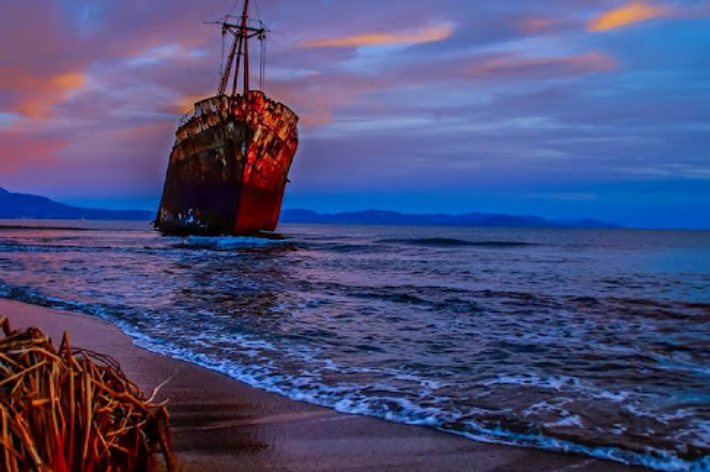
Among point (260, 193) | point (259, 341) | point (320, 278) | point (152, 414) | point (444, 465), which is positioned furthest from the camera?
point (260, 193)

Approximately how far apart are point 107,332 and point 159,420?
4.93 metres

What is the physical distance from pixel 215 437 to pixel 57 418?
1618mm

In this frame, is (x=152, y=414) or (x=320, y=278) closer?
(x=152, y=414)

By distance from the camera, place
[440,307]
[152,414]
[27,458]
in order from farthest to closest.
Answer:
[440,307] > [152,414] > [27,458]

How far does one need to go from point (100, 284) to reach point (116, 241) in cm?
2296

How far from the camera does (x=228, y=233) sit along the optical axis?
31171mm

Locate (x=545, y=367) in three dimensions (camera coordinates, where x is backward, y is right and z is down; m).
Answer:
(-5.63, 1.82, 1.26)

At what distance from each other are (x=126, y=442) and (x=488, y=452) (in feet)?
6.99

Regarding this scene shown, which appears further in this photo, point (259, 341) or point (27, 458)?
point (259, 341)

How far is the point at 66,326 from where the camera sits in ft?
22.2

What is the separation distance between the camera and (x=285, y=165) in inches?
1316

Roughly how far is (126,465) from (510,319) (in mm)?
7203

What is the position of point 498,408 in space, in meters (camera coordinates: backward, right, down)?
(-4.25, 1.04, 1.26)

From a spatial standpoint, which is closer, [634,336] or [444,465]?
[444,465]

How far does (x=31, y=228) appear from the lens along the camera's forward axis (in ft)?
184

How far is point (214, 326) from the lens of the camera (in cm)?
737

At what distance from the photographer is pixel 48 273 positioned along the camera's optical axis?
13.1 metres

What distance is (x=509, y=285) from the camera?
13591 millimetres

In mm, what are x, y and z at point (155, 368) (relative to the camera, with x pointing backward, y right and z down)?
(-5044, -1796, 1197)

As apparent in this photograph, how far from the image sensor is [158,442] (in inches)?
87.4

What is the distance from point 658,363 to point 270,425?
425 centimetres

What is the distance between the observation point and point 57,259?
18.0 meters
